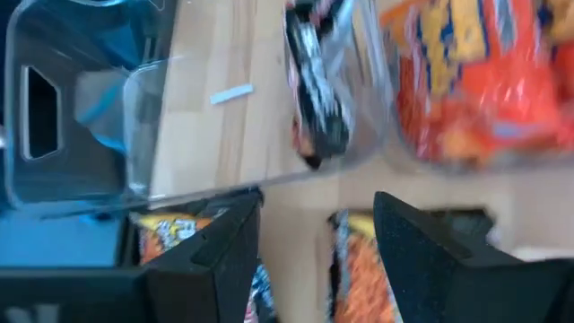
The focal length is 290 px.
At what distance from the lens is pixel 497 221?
0.232 m

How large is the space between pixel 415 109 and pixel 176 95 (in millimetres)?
226

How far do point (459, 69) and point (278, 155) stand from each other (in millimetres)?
154

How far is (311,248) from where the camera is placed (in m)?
0.251

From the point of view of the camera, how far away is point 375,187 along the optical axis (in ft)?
0.824

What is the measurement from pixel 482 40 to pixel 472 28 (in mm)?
12

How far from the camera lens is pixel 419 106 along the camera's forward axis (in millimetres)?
215

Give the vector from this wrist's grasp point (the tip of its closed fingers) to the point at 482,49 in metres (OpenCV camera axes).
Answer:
(0.105, -0.085, 0.061)

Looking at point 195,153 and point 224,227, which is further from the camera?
point 195,153

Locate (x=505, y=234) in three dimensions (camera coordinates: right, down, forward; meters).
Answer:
(0.175, 0.057, 0.230)

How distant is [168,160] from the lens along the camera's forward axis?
286 millimetres

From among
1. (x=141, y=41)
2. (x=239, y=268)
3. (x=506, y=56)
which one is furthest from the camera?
(x=141, y=41)

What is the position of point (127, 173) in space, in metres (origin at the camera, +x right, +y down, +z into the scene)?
(-0.158, 0.011, 0.290)

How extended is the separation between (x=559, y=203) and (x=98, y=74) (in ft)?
1.466

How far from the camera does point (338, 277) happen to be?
214 mm

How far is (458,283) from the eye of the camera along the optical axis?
61mm

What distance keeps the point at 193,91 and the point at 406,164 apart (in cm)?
21.6

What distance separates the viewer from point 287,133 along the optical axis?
27.2 cm

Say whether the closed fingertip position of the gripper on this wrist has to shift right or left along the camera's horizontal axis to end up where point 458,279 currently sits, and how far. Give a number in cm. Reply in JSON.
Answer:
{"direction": "right", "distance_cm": 2.6}

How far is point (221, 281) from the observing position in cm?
6.3

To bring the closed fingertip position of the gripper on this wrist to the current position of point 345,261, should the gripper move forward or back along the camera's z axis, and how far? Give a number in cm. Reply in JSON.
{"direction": "forward", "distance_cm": 10.1}

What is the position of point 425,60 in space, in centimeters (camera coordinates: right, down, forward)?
(10.0, -7.3, 20.7)

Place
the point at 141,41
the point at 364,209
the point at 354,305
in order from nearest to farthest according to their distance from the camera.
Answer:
the point at 354,305, the point at 364,209, the point at 141,41

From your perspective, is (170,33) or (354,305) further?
(170,33)

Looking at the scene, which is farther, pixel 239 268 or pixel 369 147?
pixel 369 147

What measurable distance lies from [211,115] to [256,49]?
80mm

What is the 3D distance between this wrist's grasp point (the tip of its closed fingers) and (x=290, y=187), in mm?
154
